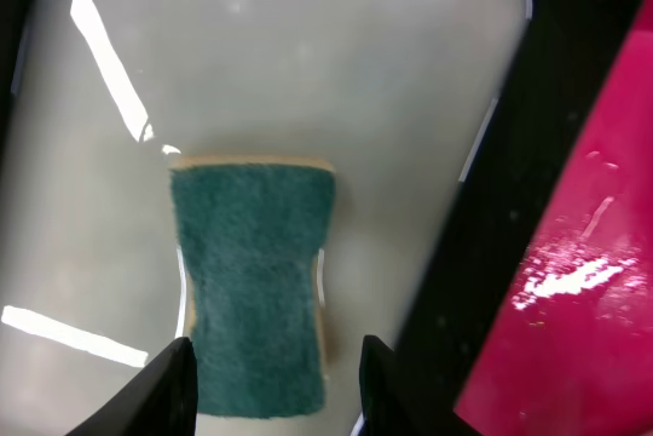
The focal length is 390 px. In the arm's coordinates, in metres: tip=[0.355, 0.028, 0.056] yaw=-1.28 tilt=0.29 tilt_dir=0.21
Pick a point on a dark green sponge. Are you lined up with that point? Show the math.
Dark green sponge: at (252, 201)
Spot straight below the gripper: (273, 301)
Offset right in the image ≈ -0.008 m
Offset up in the image ≈ 0.034 m
Image right, in the arm's axes = (cos(yaw), sin(yaw)) = (cos(-1.28), sin(-1.28)) = (0.287, -0.958)
Image up, in the arm's axes = (-sin(yaw), cos(yaw)) = (0.958, 0.287)
Move = offset right × image right + offset up × image up = -0.008 × (0.287, -0.958) + 0.034 × (0.958, 0.287) = (0.030, 0.017) m
New position = tip + move = (0.355, 0.028) + (0.030, 0.017) = (0.385, 0.045) m
Distance to move = √(0.030² + 0.017²) = 0.034 m
Lined up (within 0.02 m)? 0.034 ≥ 0.02, so no
